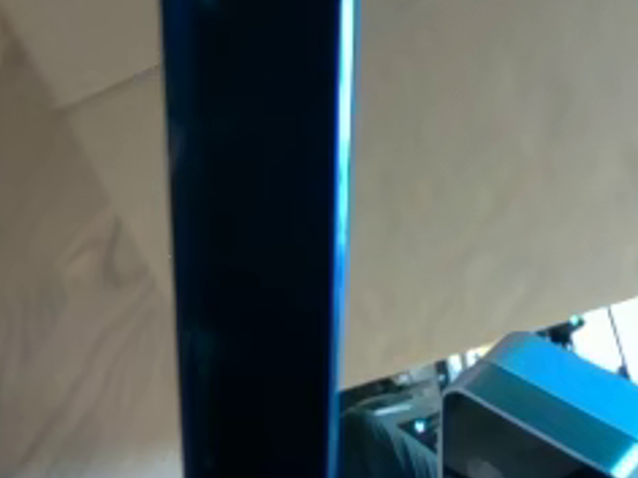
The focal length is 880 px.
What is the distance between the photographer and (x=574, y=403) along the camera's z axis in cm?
16.6

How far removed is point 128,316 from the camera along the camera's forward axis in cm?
87.2

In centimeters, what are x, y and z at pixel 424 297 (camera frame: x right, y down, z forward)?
(11.2, 6.3, 95.9)

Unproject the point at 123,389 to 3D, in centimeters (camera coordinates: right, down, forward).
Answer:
(-18.2, 13.9, 80.4)

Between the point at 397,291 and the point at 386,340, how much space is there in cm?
6.2

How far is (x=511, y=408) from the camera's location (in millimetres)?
166

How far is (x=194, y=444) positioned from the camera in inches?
2.38

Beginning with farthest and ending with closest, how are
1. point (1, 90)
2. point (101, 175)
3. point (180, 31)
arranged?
point (101, 175) → point (1, 90) → point (180, 31)

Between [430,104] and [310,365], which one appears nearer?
[310,365]

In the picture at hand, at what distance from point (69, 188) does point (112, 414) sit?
22.7 centimetres

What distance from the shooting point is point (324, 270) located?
5.6 centimetres

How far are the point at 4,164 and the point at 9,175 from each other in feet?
0.034

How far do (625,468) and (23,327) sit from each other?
0.600 meters

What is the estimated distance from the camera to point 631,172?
0.881 m

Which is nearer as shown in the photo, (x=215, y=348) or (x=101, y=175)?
(x=215, y=348)

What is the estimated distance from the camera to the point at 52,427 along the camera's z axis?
2.208 feet

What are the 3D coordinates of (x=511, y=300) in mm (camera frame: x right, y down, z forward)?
(203, 65, 951)

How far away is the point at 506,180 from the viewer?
895 mm

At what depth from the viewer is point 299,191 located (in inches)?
2.12

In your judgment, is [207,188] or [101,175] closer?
[207,188]

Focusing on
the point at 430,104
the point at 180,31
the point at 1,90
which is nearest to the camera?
the point at 180,31

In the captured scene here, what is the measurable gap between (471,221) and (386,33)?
0.693 ft

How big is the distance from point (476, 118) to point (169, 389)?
0.412m
